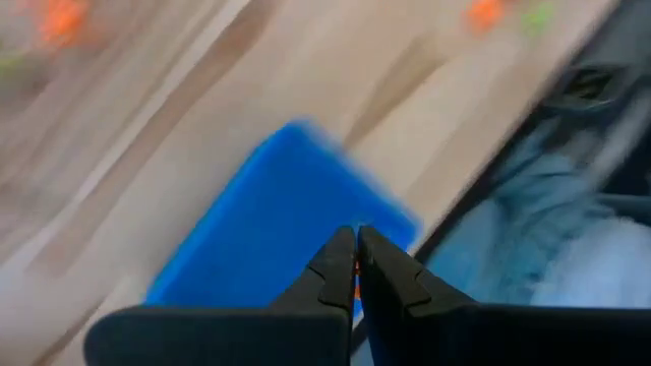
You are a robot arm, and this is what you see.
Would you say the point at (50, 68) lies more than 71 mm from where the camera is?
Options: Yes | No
Yes
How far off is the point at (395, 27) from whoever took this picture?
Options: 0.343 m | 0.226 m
0.226 m
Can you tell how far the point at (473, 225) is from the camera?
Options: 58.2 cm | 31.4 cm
31.4 cm
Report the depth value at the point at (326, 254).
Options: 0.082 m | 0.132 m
0.082 m
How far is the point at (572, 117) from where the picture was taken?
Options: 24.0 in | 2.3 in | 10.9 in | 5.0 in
10.9 in
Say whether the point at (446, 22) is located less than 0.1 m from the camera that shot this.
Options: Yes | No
No
